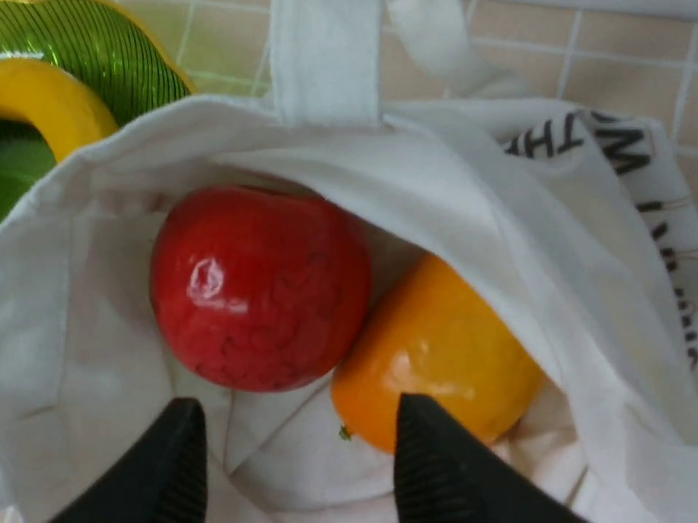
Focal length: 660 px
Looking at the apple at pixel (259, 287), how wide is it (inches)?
about 2.8 inches

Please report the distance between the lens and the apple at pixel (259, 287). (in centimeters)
about 19.5 centimeters

